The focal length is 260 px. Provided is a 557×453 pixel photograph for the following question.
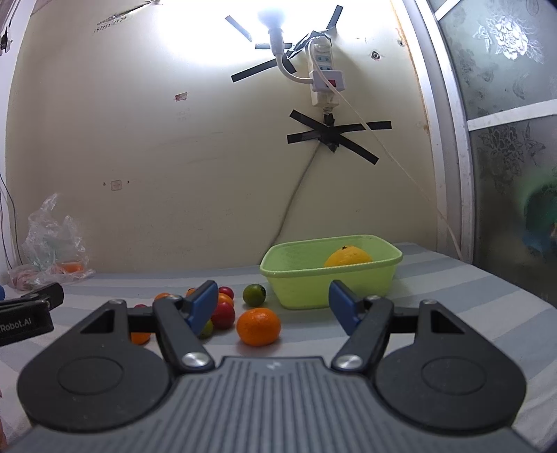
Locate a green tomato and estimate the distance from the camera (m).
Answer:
(254,294), 0.324 m

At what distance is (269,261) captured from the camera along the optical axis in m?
0.376

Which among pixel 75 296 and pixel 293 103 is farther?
pixel 293 103

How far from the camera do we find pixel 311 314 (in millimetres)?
286

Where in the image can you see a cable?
(288,205)

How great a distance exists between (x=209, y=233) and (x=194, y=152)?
18.4 cm

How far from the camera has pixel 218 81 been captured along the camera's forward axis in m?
0.517

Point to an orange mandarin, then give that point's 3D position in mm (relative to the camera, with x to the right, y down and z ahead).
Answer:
(258,327), at (-11, 95, 226)

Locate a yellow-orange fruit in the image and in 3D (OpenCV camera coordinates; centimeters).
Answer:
[347,257], at (9.1, 4.0, 29.9)

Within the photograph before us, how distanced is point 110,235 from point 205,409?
2.197ft

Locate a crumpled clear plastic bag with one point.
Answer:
[52,254]

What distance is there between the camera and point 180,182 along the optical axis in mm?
552

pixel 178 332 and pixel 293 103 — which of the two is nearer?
pixel 178 332

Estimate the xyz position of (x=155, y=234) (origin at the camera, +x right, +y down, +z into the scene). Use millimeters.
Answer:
(-275, 27, 571)

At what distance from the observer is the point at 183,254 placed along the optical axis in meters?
0.574

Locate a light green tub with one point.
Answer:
(303, 296)

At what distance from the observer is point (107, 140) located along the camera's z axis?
542 millimetres

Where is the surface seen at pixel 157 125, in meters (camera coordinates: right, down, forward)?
(-0.265, -0.227, 0.535)

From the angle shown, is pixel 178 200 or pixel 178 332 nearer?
pixel 178 332

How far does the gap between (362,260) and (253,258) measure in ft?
1.025

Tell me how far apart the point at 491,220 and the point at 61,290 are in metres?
0.688

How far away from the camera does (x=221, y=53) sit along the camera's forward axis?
505mm

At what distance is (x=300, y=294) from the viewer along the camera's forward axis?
290 mm
